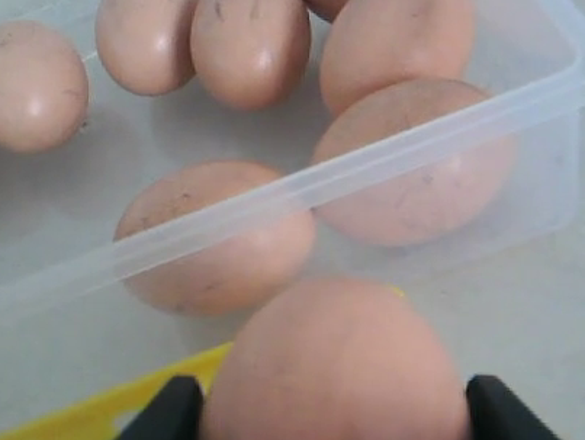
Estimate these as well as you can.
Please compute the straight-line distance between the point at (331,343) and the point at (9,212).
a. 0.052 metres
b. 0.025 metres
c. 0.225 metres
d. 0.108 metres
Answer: c.
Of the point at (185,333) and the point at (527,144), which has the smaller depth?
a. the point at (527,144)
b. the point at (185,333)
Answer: a.
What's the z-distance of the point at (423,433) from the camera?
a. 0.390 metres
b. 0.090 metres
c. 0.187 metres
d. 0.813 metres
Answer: b.
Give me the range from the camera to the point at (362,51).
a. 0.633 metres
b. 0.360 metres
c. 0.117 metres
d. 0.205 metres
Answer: d.
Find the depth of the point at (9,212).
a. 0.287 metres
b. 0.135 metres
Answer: a.
